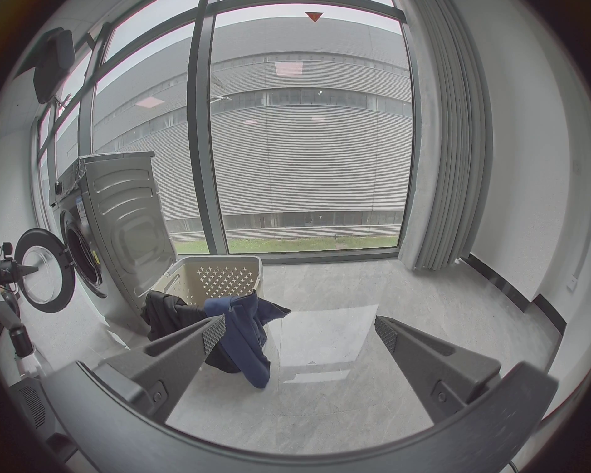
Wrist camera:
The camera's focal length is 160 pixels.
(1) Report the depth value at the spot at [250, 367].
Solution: Around 16.2 in
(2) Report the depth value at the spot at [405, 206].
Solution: Around 44.3 in
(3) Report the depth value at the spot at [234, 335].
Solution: Around 15.0 in
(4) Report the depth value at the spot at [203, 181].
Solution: Around 34.8 in
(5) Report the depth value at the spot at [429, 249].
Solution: Around 36.2 in
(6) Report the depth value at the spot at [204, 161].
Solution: Around 34.0 in
